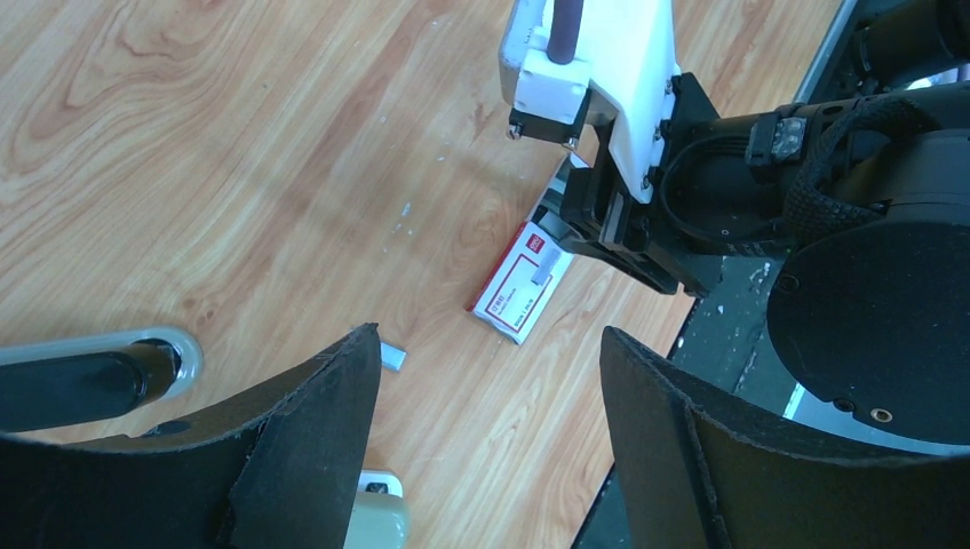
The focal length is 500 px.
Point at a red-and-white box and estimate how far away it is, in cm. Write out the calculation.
Location: (533, 263)
Opposite edges: (519, 232), (569, 263)
Size in pixels = √((569 - 519)² + (263 - 232)²) = 59 px
Real size ≈ 3.9 cm
Distance from the camera = focal length × real size / size in pixels = 500 × 3.9 / 59 = 33.1 cm
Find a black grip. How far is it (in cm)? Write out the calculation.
Location: (86, 388)
Opposite edges: (82, 354), (92, 420)
Size in pixels = √((92 - 82)² + (420 - 354)²) = 67 px
Real size ≈ 2.6 cm
Distance from the camera = focal length × real size / size in pixels = 500 × 2.6 / 67 = 19.4 cm
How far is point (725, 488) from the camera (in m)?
0.070
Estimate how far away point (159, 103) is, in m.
0.251
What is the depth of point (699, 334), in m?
0.365
